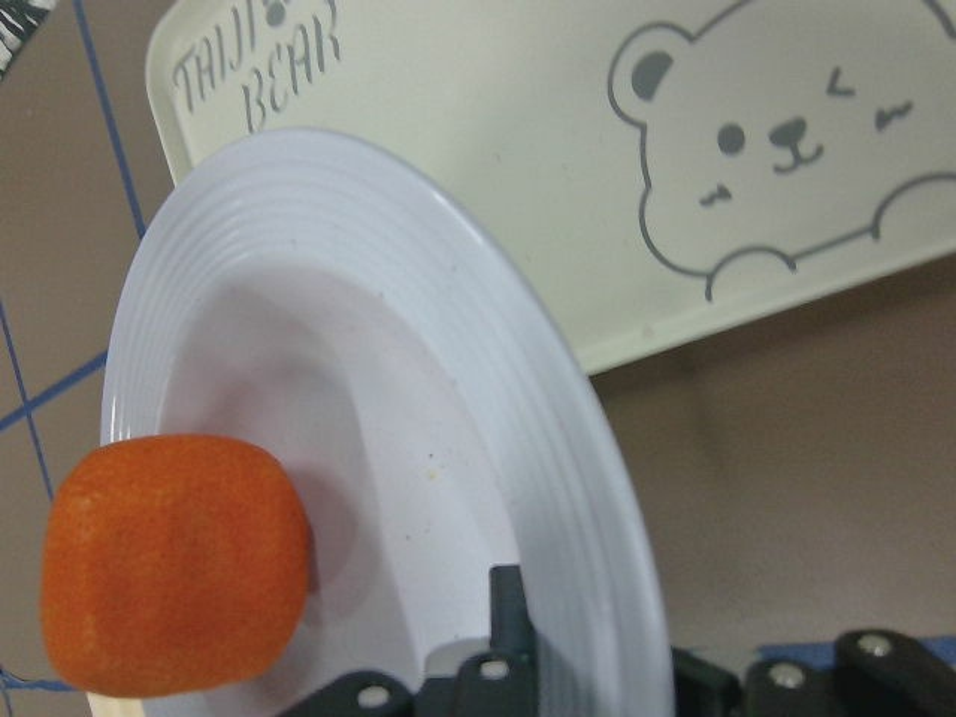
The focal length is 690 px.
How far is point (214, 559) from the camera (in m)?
0.21
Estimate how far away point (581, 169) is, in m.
0.27
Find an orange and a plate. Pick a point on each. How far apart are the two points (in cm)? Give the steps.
Orange: pixel (174, 590), depth ≈ 20.9 cm
Plate: pixel (317, 312), depth ≈ 17.5 cm
Offset in the image plane ≈ 9.6 cm
Depth offset = 20.9 − 17.5 = 3.4 cm
Straight-line distance = √(offset in the image plane² + depth offset²) = √(9.6² + 3.4²) = 10.2 cm
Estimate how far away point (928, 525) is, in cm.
22.1
